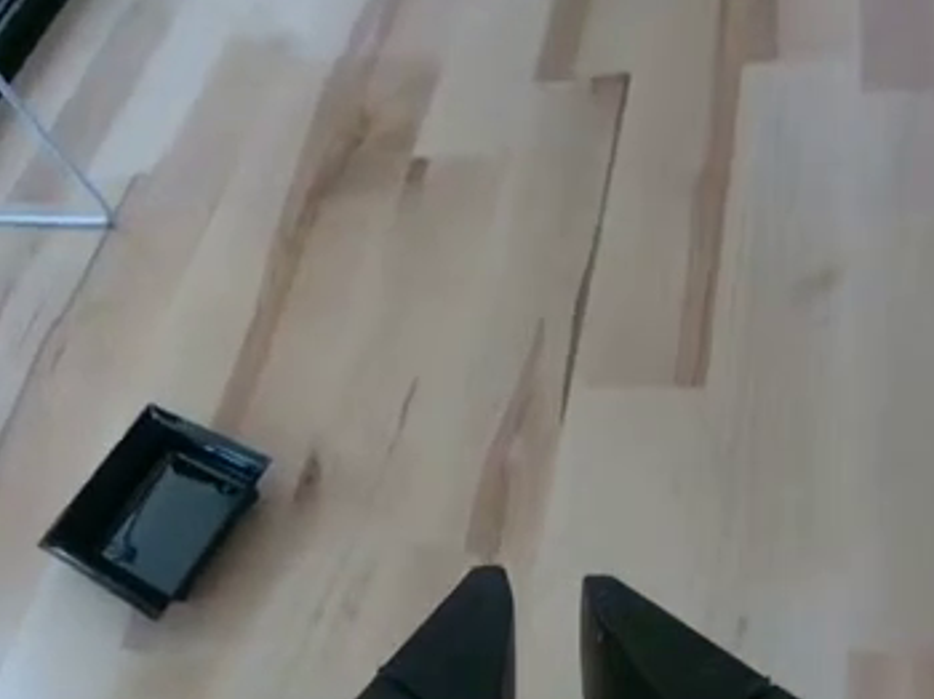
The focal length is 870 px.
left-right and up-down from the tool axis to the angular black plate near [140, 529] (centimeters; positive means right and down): (-12.4, 6.8)
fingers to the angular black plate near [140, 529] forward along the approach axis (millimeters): 172
